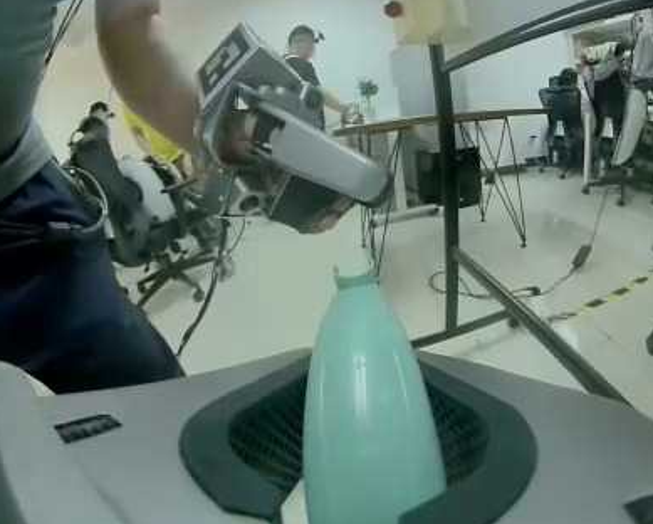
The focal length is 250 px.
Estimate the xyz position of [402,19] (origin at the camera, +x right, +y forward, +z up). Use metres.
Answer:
(0.123, 0.315, 0.431)

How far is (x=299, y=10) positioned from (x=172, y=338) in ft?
11.566

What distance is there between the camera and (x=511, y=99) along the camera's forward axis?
2357mm

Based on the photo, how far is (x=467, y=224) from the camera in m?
1.764

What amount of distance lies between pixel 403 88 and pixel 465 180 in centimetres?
131.9

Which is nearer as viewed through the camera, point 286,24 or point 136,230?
point 136,230

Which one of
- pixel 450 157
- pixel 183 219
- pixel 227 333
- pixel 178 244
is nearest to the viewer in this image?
pixel 450 157

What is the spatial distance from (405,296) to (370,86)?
58.52 inches

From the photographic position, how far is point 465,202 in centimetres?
208.4

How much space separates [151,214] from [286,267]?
38.85 inches

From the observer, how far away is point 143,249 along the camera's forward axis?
1493 millimetres

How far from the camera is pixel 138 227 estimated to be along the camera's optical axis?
1.414 m

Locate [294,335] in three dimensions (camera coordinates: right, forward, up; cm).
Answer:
(-15.9, 125.7, -35.9)

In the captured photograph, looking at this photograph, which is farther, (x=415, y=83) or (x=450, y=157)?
(x=415, y=83)

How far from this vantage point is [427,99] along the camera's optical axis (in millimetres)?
2040

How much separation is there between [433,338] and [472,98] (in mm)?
3119

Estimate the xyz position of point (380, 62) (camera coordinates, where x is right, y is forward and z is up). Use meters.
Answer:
(0.587, 2.414, 2.367)

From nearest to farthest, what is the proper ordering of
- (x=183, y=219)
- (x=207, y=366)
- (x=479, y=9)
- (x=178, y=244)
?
(x=479, y=9) < (x=207, y=366) < (x=183, y=219) < (x=178, y=244)

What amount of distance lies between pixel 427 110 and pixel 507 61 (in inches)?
65.98

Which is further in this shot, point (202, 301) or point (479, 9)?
point (202, 301)

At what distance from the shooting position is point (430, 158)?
78.68 inches

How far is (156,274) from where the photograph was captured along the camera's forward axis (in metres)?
1.922

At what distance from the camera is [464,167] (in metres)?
1.939
